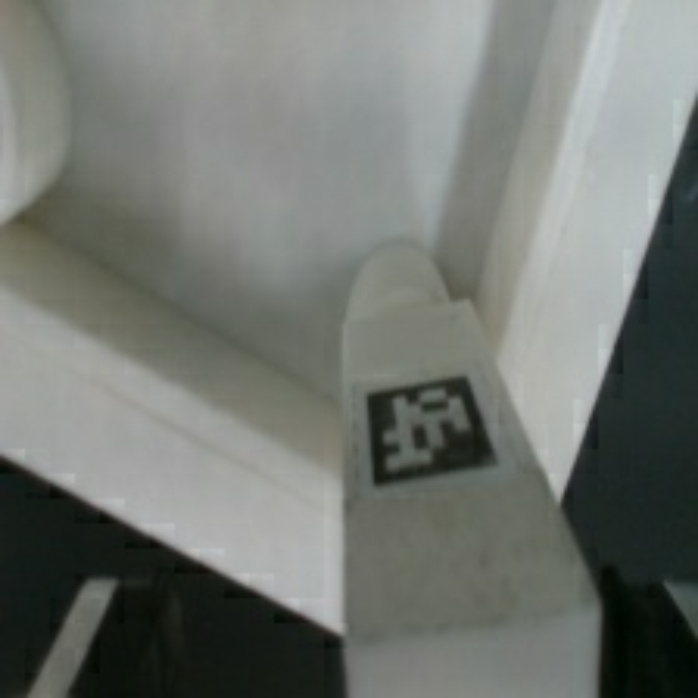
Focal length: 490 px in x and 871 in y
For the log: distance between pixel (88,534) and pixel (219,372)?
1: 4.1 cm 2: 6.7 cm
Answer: 2
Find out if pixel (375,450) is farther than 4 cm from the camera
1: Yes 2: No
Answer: 1
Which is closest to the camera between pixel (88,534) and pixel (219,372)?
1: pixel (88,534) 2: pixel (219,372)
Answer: 2
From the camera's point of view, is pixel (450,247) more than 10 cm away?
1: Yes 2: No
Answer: 1
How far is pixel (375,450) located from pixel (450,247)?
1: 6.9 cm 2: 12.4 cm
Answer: 1
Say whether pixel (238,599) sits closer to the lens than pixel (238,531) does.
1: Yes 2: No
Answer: 2
